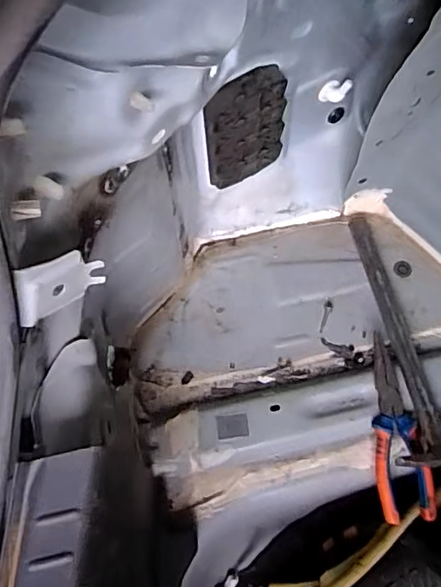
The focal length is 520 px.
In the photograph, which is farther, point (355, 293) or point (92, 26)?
point (355, 293)

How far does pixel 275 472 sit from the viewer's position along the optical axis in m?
0.595

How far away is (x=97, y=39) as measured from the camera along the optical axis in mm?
259

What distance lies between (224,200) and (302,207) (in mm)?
107

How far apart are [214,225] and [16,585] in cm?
46.5

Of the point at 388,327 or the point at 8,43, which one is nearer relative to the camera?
the point at 8,43

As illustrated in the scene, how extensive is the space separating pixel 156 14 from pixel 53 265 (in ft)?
0.473

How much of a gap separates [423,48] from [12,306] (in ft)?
1.298

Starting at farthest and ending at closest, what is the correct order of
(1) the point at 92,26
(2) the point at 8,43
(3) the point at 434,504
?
(3) the point at 434,504 > (1) the point at 92,26 > (2) the point at 8,43

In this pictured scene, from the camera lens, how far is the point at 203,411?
603 millimetres

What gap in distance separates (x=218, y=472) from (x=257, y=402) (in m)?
0.088

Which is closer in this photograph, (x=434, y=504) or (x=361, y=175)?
(x=434, y=504)

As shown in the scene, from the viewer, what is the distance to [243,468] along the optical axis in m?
0.595

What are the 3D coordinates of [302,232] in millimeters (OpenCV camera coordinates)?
(111, -83, 707)

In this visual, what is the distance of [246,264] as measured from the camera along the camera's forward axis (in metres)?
0.691

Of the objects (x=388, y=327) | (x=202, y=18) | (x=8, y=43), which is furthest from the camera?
(x=388, y=327)

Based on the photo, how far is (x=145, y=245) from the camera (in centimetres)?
51.9

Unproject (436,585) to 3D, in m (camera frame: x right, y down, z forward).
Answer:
(0.215, 0.290, 0.526)

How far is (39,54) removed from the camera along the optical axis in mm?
247

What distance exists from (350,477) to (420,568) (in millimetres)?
112

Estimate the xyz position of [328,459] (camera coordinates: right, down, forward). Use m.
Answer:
(0.123, 0.188, 0.598)

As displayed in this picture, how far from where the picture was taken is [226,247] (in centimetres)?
70.4

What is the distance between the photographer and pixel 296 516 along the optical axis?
0.636 metres
